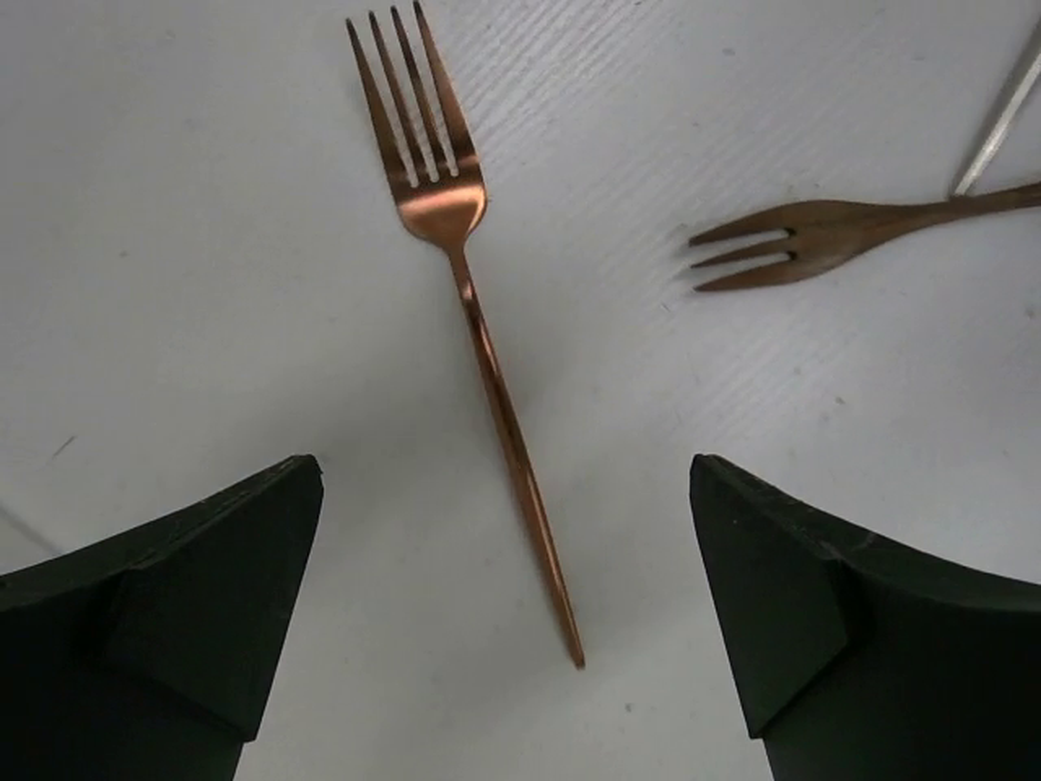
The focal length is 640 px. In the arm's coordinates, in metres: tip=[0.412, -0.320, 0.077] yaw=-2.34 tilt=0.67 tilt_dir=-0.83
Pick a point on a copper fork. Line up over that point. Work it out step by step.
Copper fork: at (485, 350)
Going straight down, the gripper lands at: (498, 414)
Error right in the image ≈ -0.004 m
Error up in the image ≈ 0.020 m
Image right, in the arm's axes = (cos(yaw), sin(yaw)) = (cos(-2.34), sin(-2.34)) = (-0.696, -0.718)
Image up, in the arm's axes = (-sin(yaw), cos(yaw)) = (0.718, -0.696)
Move = error right × image right + error up × image up = -0.004 × (-0.696, -0.718) + 0.020 × (0.718, -0.696) = (0.017, -0.011) m
Target = tip + move = (0.412, -0.320) + (0.017, -0.011) = (0.429, -0.331) m
Length of the move = √(0.017² + (-0.011)²) = 0.02025 m
Lined up to begin with (within 0.02 m)? 0.02025 ≥ 0.02, so no
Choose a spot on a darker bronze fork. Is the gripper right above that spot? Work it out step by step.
Darker bronze fork: at (830, 236)
Going straight down, the gripper lands at: (498, 414)
Error right in the image ≈ 0.102 m
Error up in the image ≈ 0.054 m
Image right, in the arm's axes = (cos(yaw), sin(yaw)) = (cos(-2.34), sin(-2.34)) = (-0.696, -0.718)
Image up, in the arm's axes = (-sin(yaw), cos(yaw)) = (0.718, -0.696)
Move = error right × image right + error up × image up = 0.102 × (-0.696, -0.718) + 0.054 × (0.718, -0.696) = (-0.032, -0.111) m
Target = tip + move = (0.412, -0.320) + (-0.032, -0.111) = (0.380, -0.431) m
Length of the move = √((-0.032)² + (-0.111)²) = 0.116 m
Lined up (within 0.02 m)? 0.116 ≥ 0.02, so no
